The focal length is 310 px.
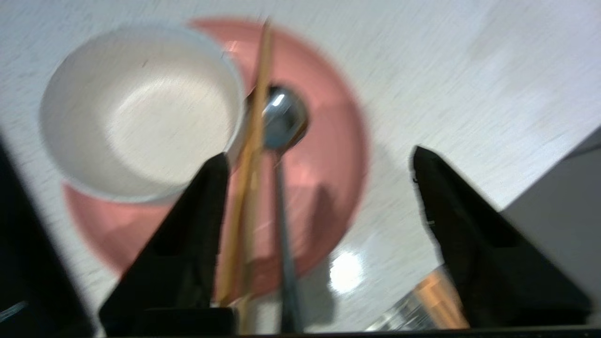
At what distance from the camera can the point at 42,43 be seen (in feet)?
0.83

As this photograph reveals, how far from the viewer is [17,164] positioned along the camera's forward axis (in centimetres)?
21.9

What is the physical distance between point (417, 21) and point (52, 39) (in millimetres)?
303

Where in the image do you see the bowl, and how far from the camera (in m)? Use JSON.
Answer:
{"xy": [141, 113], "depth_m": 0.225}

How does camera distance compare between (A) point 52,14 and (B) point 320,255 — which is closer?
(B) point 320,255

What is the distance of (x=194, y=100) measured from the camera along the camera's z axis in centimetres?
22.9

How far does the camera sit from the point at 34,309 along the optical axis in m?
0.19

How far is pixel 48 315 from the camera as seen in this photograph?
19.0 centimetres

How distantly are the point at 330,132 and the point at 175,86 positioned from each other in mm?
122

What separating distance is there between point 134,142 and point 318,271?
0.518 ft

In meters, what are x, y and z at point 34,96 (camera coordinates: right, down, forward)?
(-0.206, -0.060, 0.239)

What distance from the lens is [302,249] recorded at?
200 millimetres

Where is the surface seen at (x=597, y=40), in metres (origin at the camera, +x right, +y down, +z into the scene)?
(0.248, -0.111, 0.252)

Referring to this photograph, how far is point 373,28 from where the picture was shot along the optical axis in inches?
9.54

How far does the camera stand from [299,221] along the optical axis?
0.21m

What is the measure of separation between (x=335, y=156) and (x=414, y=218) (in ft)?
0.23
